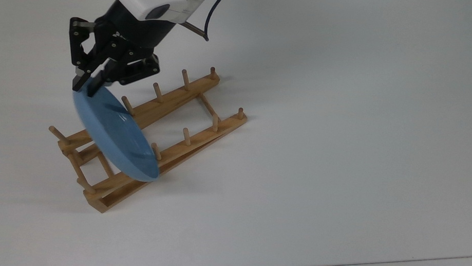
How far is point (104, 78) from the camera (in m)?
0.62
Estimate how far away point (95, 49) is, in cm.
60.0
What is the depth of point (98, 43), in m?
0.58
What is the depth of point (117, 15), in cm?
54.6
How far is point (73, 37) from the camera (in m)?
0.56
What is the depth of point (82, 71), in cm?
60.8
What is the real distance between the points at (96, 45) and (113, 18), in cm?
5.1
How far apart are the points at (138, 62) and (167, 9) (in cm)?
14.6
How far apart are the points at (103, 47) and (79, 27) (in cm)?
3.7
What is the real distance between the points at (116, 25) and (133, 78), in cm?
10.1
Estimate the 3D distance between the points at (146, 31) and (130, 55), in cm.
5.8
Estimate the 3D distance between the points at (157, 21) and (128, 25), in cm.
3.5
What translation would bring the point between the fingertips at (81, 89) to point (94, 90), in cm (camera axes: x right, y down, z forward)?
2.0, 0.2, -0.7
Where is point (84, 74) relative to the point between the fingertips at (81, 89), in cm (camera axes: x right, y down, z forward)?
1.3, -2.0, -2.7
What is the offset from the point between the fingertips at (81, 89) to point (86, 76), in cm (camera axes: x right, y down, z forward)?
1.6, -1.8, -2.8
